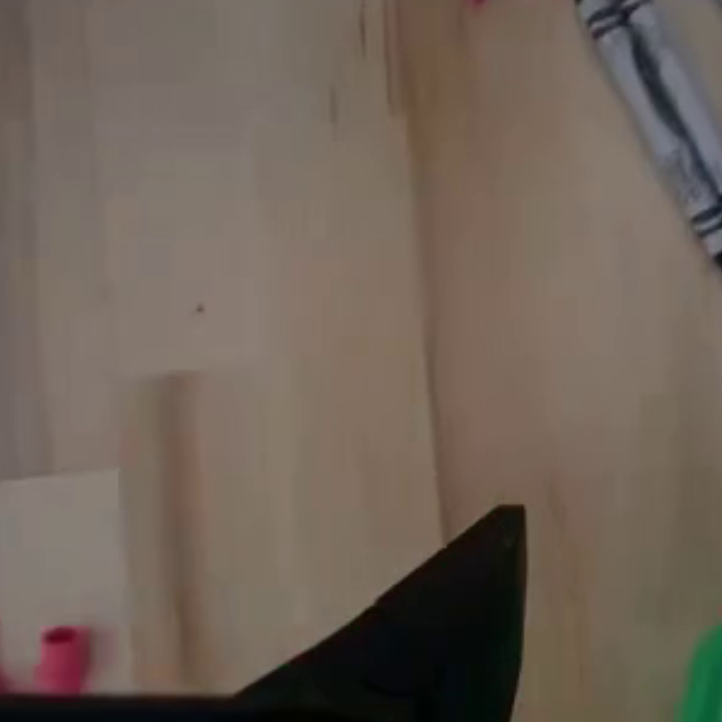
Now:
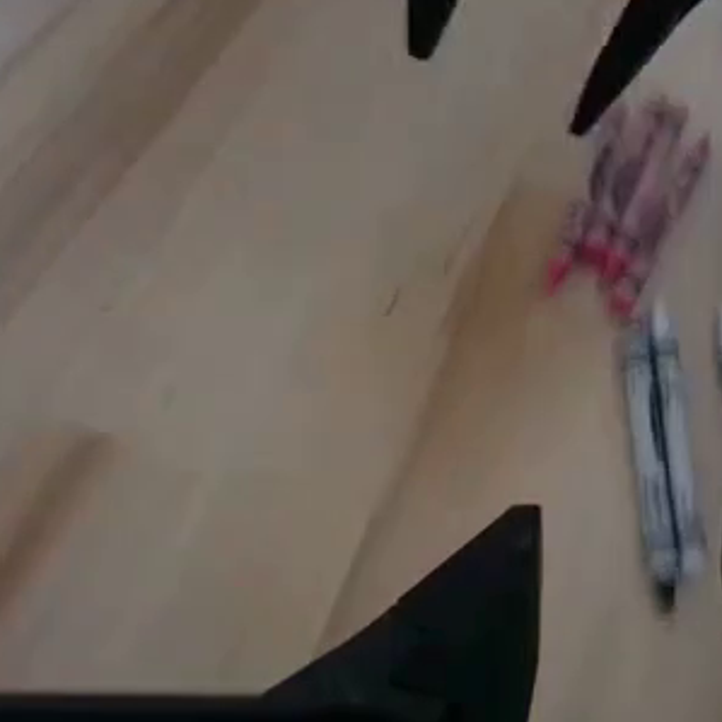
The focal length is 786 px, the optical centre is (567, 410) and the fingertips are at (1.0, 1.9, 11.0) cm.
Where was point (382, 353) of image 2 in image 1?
[351, 167]
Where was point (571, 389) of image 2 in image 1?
[551, 96]
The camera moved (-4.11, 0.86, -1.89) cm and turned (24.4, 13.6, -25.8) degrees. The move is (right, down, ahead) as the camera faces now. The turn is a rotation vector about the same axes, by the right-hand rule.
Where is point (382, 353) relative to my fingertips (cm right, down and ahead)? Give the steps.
Same point in image 1: (351, 167)
Lens distortion: small
Without the rotation = (351, 167) rotated by (-24.4, -13.6, 25.8) degrees = (218, 381)
Shift in x = 218 − 382 = -164 px
Pixels from centre = 218 − 567 = -349 px
Depth = (focal length × move right − pixels from centre × move ahead) / shift = (786 × (-4.11) − (-349) × (-1.89)) / (-164) = (-3230.46 − 659.61) / (-164) = -3890.07 / (-164) = 23.7 cm
Right of the camera = (x − centre x) × depth / focal length = (382 − 567) × 23.7 / 786 = -5.6 cm
Down from the camera = (y − centre y) × depth / focal length = (353 − 410) × 23.7 / 786 = -1.7 cm
Offset = (right, down, depth) − fingertips = (-5.6, -1.7, 23.7) − (1.0, 1.9, 11.0) = (-6.6, -3.6, 12.7) cm
If I closed now, would that point be between the fingertips? no
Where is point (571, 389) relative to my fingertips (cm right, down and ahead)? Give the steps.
Same point in image 1: (551, 96)
Lens distortion: small
Without the rotation = (551, 96) rotated by (-24.4, -13.6, 25.8) degrees = (431, 416)
Shift in x = 431 − 571 = -140 px
Pixels from centre = 431 − 567 = -136 px
Depth = (focal length × move right − pixels from centre × move ahead) / shift = (786 × (-4.11) − (-136) × (-1.89)) / (-140) = (-3230.46 − 257.04) / (-140) = -3487.5 / (-140) = 24.9 cm
Right of the camera = (x − centre x) × depth / focal length = (571 − 567) × 24.9 / 786 = 0.1 cm
Down from the camera = (y − centre y) × depth / focal length = (389 − 410) × 24.9 / 786 = -0.7 cm
Offset = (right, down, depth) − fingertips = (0.1, -0.7, 24.9) − (1.0, 1.9, 11.0) = (-0.9, -2.6, 13.9) cm
If I closed now, would that point be between the fingertips? no
